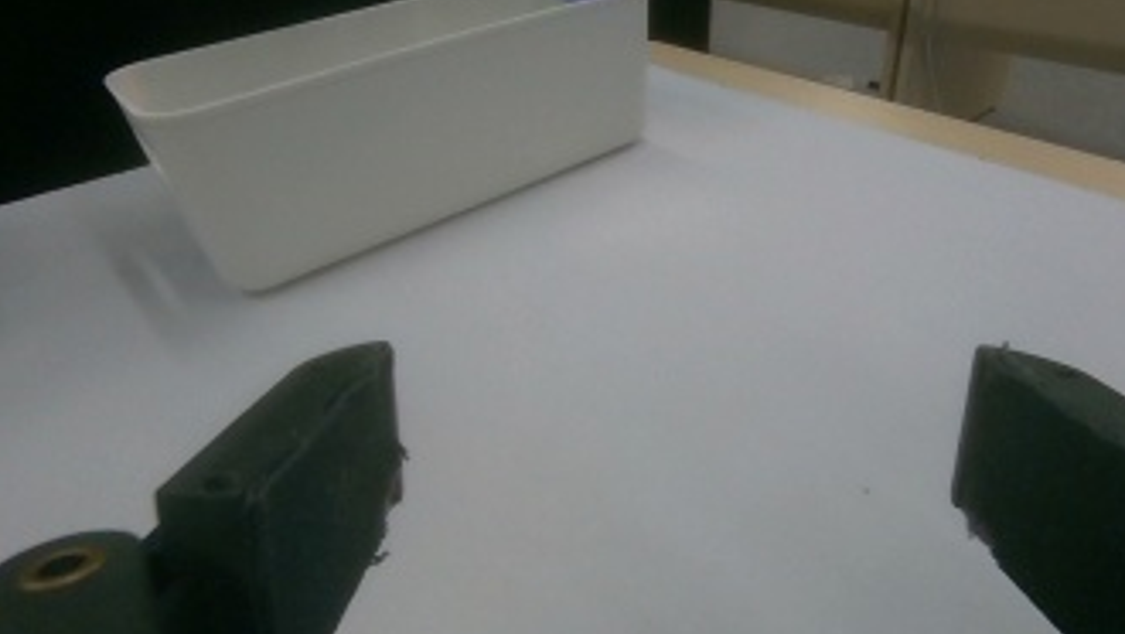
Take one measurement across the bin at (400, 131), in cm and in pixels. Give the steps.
Real size ≈ 25.6 cm
Opposite edges: (171, 186), (645, 33)
Size in the image = √((645 - 171)² + (186 - 33)²) = 498 px
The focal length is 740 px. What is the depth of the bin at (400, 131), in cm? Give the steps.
Distance = focal length · real size / size in the image = 740 · 25.6 / 498 = 38.0 cm
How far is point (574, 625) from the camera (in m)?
0.209
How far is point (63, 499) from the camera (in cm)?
25.8
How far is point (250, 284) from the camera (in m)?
0.343
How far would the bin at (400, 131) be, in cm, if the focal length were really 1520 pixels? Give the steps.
Distance = focal length · real size / size in the image = 1520 · 25.6 / 498 = 78.1 cm
